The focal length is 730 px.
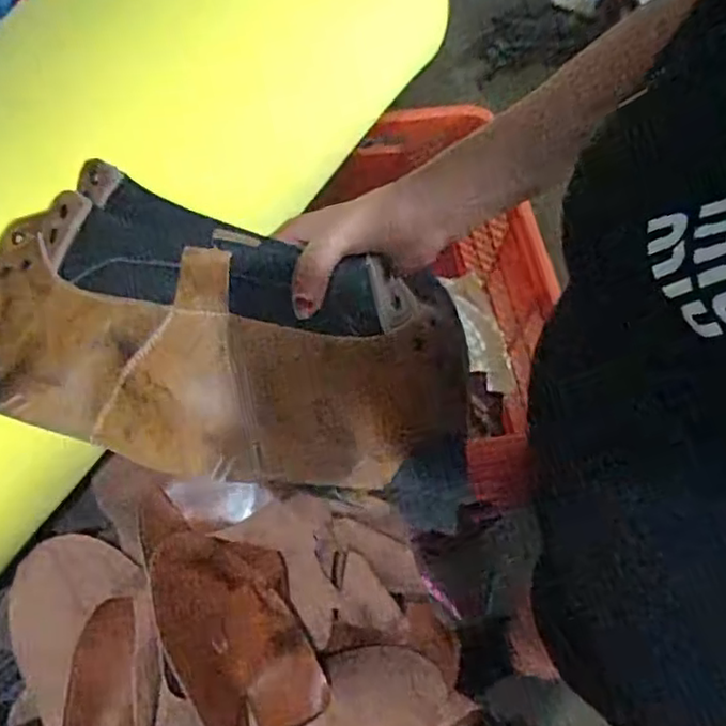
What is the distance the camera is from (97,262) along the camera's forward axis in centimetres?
43.9

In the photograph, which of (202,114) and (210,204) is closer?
(202,114)

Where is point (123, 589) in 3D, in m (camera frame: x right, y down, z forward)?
(-0.228, 0.215, 0.678)

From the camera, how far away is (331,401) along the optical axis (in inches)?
16.26

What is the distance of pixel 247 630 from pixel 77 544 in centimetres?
18.2

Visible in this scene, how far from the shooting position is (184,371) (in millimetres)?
406

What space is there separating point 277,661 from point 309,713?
5.7cm

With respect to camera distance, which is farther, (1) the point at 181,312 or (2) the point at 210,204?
(2) the point at 210,204

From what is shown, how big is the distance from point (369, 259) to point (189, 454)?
0.524 feet

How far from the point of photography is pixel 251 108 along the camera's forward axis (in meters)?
0.71

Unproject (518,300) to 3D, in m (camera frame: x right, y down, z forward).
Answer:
(0.205, -0.084, 1.000)

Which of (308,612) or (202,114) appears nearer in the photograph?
(202,114)

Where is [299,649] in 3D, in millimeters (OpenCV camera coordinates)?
(-64, 283, 727)

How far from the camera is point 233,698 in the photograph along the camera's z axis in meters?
0.67

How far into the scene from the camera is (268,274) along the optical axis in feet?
1.38

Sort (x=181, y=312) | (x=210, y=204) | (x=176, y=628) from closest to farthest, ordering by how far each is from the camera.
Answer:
(x=181, y=312) → (x=176, y=628) → (x=210, y=204)

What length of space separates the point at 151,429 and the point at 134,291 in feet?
0.28

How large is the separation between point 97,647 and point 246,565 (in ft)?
0.51

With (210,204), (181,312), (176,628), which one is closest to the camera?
(181,312)

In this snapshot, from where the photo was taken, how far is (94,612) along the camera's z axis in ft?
2.16

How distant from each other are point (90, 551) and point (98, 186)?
374 millimetres

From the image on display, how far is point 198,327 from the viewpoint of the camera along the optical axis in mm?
414

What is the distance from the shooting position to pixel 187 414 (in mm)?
406
